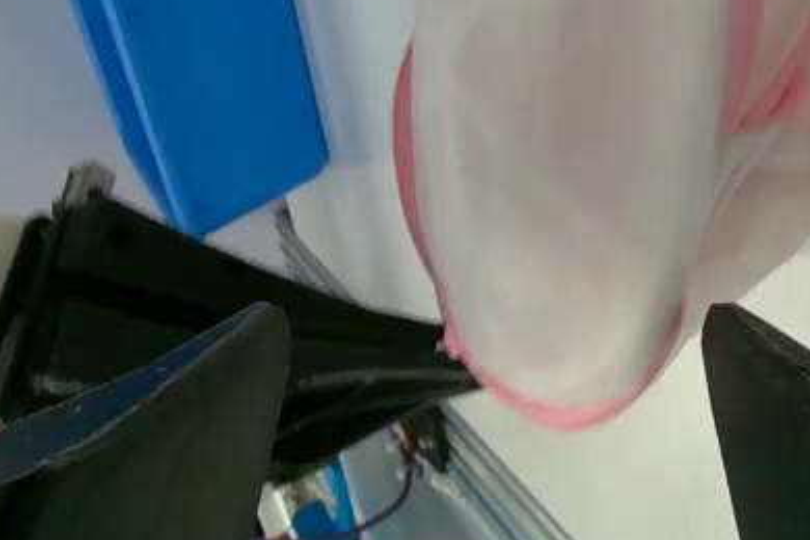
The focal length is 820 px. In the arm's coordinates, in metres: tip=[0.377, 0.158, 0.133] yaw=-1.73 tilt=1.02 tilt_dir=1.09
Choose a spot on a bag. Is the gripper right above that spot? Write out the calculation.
Bag: pixel (738, 28)
Spot straight below the gripper: (580, 279)
Error right in the picture ~ 0.011 m
Error up in the picture ~ 0.051 m
Picture right, in the arm's axes = (cos(yaw), sin(yaw)) = (cos(-1.73), sin(-1.73)) = (-0.159, -0.987)
Picture up, in the arm's axes = (-sin(yaw), cos(yaw)) = (0.987, -0.159)
Move = error right * picture right + error up * picture up = 0.011 * (-0.159, -0.987) + 0.051 * (0.987, -0.159) = (0.049, -0.019) m
Goal = tip + move = (0.377, 0.158) + (0.049, -0.019) = (0.426, 0.139) m
Length of the move = sqrt(0.049**2 + (-0.019)**2) = 0.053 m
Lined up (within 0.02 m)? 0.053 >= 0.02, so no
